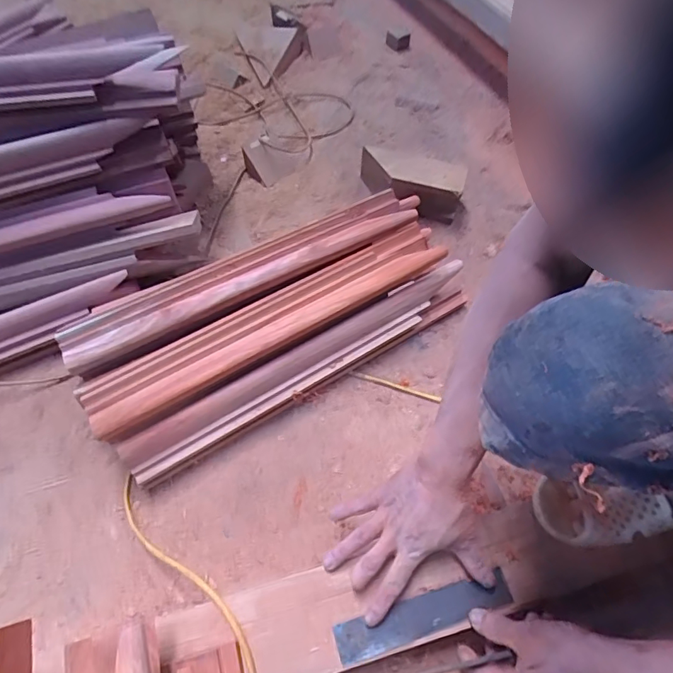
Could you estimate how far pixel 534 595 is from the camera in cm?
51.9

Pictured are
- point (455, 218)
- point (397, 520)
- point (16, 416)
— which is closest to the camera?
point (397, 520)

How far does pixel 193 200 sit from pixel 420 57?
677 millimetres

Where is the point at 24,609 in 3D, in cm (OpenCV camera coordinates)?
(-37.3, 32.6, 56.3)

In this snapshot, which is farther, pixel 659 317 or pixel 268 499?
pixel 268 499

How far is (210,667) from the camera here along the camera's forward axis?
46.3 cm

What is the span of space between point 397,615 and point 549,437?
326 mm

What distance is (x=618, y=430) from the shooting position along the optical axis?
0.854 ft

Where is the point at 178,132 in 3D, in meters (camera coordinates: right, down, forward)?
(-0.280, -0.360, 0.831)

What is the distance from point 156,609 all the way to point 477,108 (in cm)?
108.2

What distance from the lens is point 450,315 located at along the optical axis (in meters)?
0.755

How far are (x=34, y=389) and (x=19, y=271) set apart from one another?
0.176 metres

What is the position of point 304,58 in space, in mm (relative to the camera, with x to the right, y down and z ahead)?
(-75, -650, 1104)

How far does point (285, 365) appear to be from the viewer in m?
0.642

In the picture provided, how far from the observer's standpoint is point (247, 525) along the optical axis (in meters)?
0.604

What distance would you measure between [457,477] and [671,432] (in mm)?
235

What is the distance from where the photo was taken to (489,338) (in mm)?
421

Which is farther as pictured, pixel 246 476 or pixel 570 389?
pixel 246 476

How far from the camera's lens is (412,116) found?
3.357ft

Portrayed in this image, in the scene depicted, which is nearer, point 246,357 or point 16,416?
point 246,357

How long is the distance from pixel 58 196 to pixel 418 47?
3.011 ft

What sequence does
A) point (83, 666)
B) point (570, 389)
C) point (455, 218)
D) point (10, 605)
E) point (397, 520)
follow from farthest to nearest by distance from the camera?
point (455, 218), point (10, 605), point (397, 520), point (83, 666), point (570, 389)

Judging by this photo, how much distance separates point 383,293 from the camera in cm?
68.3
